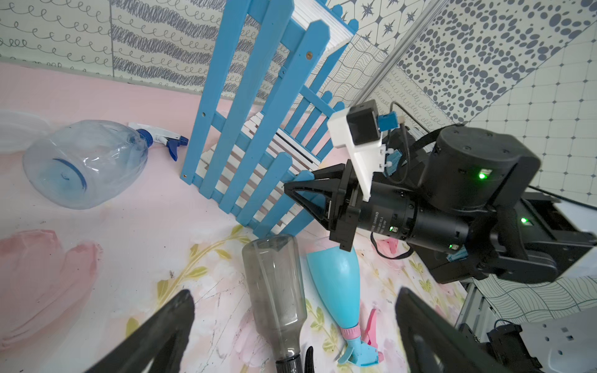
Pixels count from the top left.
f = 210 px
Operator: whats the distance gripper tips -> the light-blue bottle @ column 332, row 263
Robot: about 258 mm
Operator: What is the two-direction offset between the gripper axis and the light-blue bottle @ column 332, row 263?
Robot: 61 mm to the right, 173 mm down
